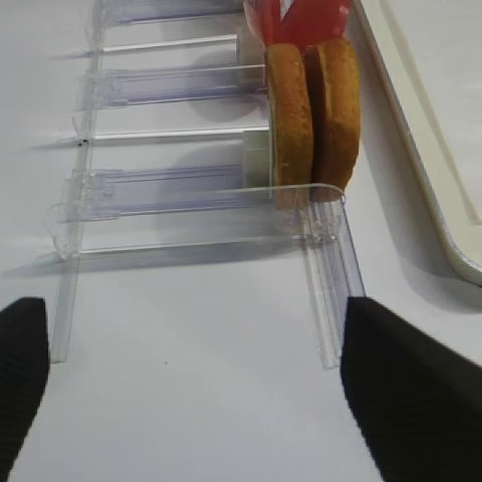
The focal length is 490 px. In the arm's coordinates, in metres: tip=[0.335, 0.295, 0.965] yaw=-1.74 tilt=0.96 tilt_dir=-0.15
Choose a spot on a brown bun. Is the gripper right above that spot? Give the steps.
Brown bun: at (331, 60)
Where the gripper would land: (203, 443)
Offset right in the image ~ 0.073 m
Offset up in the image ~ 0.172 m
Image right, in the arm's axes = (cos(yaw), sin(yaw)) = (cos(-1.74), sin(-1.74)) = (-0.168, -0.986)
Image up, in the arm's axes = (-sin(yaw), cos(yaw)) = (0.986, -0.168)
Move = offset right * image right + offset up * image up = 0.073 * (-0.168, -0.986) + 0.172 * (0.986, -0.168) = (0.157, -0.101) m
Goal = tip + move = (0.335, 0.295) + (0.157, -0.101) = (0.492, 0.194) m
Distance to move = sqrt(0.157**2 + (-0.101)**2) = 0.187 m
Lined up (within 0.02 m)? 0.187 >= 0.02, so no
